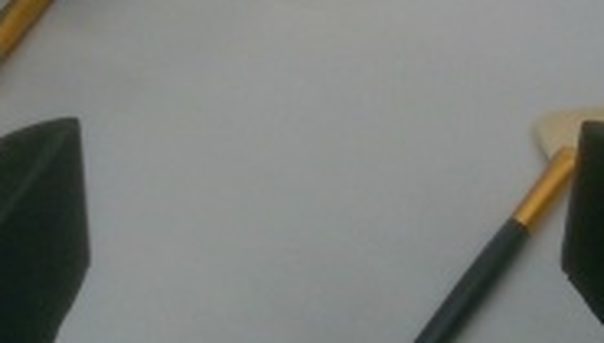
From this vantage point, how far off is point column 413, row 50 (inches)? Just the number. 10.6
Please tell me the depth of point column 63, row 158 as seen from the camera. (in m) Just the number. 0.090
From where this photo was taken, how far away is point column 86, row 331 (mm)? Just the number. 203
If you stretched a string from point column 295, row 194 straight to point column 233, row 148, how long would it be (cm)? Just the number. 3.1
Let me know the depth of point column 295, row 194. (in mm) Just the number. 229
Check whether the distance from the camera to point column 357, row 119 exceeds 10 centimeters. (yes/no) yes
